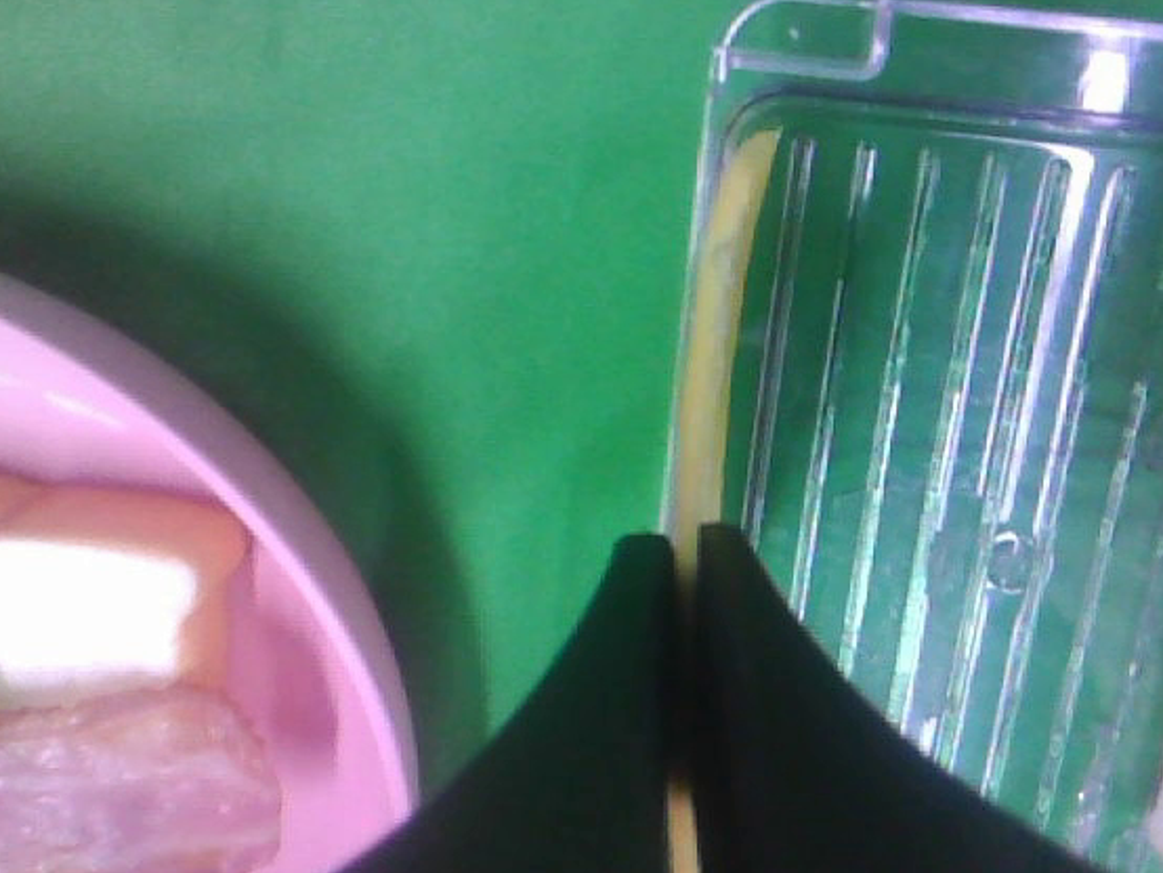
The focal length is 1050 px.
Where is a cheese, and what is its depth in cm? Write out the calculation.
Location: (110, 578)
Edge pixels: (119, 490), (119, 689)
Apparent size = 689 - 490 = 199 px
Physical size ≈ 3.5 cm
Depth = focal length * physical size / apparent size = 1050 * 3.5 / 199 = 18.5 cm
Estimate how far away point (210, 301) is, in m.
0.197
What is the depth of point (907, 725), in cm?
21.4
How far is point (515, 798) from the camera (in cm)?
6.9
